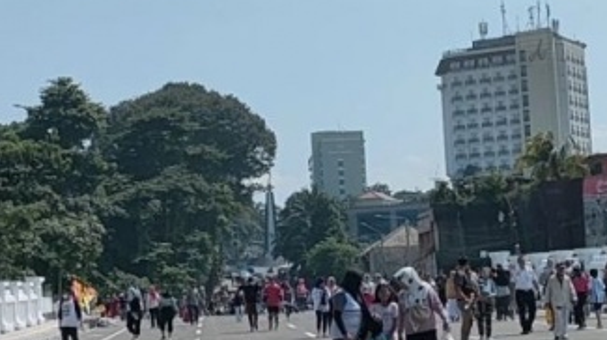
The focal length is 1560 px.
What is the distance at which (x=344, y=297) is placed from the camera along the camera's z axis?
762 inches

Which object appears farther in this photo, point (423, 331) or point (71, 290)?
point (71, 290)

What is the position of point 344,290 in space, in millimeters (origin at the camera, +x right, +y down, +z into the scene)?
(509, 1492, 19396)

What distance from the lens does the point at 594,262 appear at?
174 ft

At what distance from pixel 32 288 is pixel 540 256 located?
24.8 metres

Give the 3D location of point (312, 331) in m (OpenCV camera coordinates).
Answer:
(0.28, 4.79, 46.50)

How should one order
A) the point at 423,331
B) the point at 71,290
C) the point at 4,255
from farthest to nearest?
the point at 4,255
the point at 71,290
the point at 423,331

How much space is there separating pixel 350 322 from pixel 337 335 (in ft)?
1.20

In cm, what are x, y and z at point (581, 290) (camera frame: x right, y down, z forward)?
(681, 295, 3829)

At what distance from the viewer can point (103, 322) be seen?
7555 centimetres

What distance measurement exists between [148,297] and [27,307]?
11314mm

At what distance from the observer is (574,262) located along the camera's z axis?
160 ft

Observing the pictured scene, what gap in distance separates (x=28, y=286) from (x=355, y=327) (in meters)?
55.0

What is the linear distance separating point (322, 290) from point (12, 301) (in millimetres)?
27022

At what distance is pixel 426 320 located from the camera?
756 inches

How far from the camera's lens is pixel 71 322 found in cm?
3850

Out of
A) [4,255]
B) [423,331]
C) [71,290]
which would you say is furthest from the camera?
[4,255]

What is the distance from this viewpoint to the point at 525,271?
123ft

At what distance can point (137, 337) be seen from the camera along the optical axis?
4878 centimetres

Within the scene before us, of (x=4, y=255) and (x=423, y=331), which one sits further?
(x=4, y=255)

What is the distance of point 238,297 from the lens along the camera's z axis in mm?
65966

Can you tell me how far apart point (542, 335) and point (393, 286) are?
1614cm
